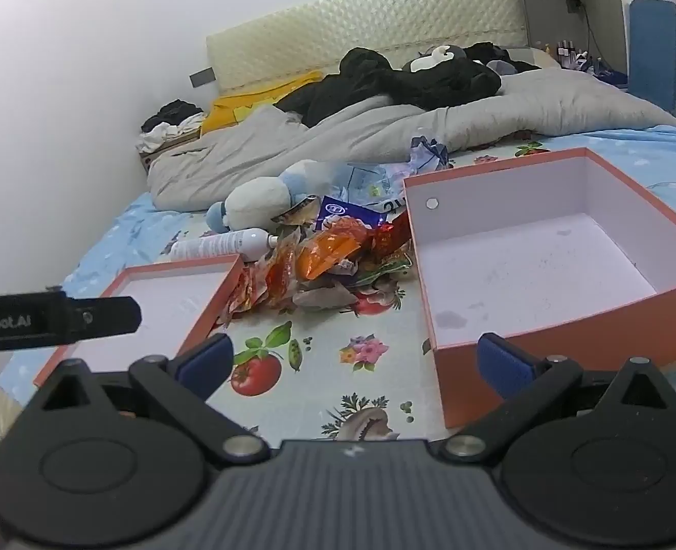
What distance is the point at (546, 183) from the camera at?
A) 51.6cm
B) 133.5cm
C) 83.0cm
A
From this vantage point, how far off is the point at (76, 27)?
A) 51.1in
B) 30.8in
A
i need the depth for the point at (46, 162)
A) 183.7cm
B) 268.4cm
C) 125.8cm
C
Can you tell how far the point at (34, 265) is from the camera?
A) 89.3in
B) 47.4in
B
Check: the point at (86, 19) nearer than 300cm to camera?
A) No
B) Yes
B
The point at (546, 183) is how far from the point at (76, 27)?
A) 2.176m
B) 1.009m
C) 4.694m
A
